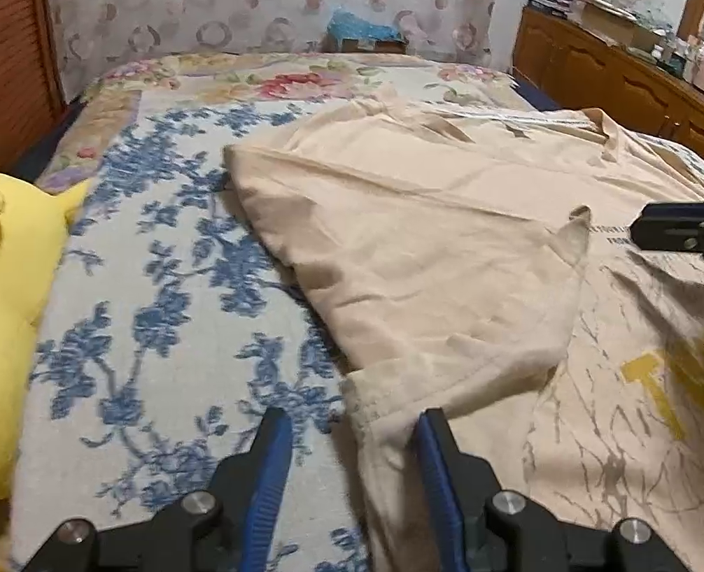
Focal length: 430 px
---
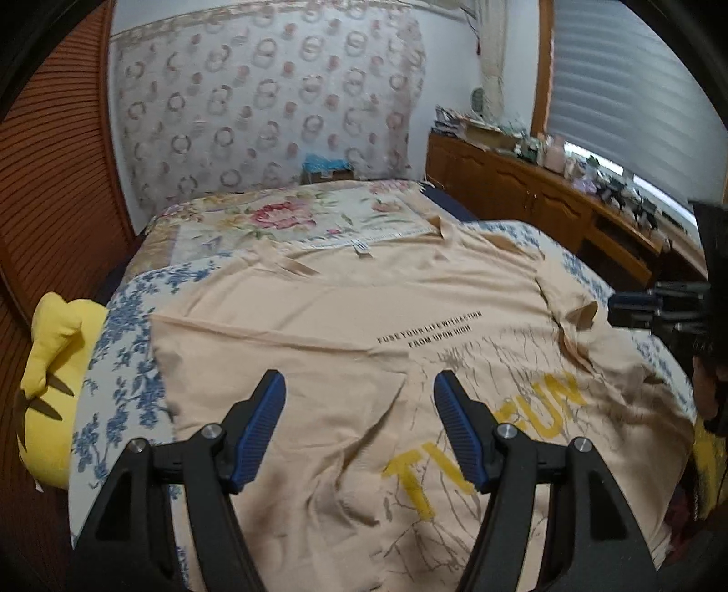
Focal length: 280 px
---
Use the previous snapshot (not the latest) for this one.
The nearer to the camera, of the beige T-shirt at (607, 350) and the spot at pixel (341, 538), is the spot at pixel (341, 538).
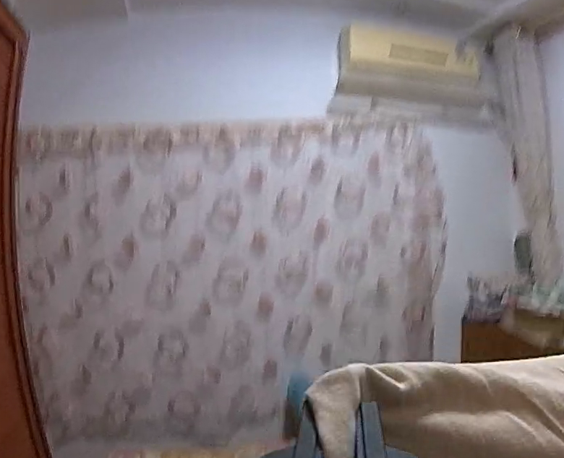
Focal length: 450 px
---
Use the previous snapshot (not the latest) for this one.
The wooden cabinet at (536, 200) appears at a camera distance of 49.4 in.
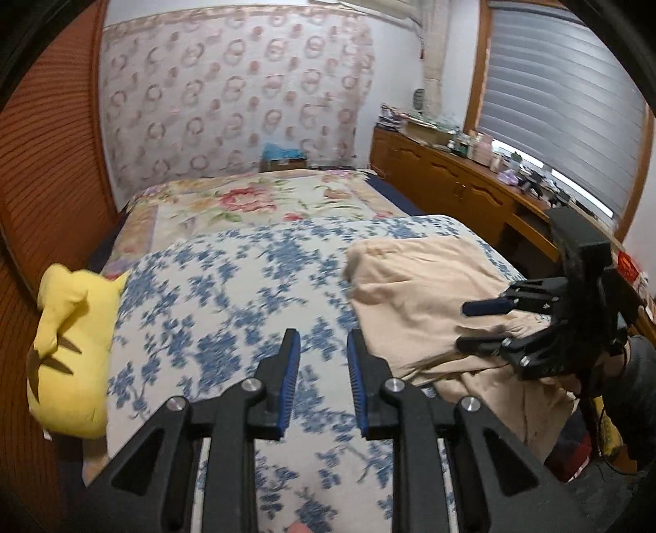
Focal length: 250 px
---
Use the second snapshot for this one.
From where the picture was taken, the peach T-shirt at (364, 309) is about 10.0 in away.
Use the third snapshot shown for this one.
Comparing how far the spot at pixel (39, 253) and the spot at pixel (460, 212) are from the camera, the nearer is the spot at pixel (39, 253).
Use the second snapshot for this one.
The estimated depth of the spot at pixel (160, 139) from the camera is 52.2 in.
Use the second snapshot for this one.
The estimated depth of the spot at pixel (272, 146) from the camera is 67.4 in.
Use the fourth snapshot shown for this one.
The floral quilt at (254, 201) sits 44.7 in from the camera.
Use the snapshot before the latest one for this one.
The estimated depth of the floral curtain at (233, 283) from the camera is 84.6 in.
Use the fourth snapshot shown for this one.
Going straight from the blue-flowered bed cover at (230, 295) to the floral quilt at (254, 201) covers 37.0 in.
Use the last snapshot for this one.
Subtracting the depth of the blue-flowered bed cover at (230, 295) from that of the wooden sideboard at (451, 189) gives 47.6 in.
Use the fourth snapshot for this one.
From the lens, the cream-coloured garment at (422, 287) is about 12.1 in away.
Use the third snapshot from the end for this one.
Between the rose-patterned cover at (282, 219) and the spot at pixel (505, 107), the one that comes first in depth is the rose-patterned cover at (282, 219).
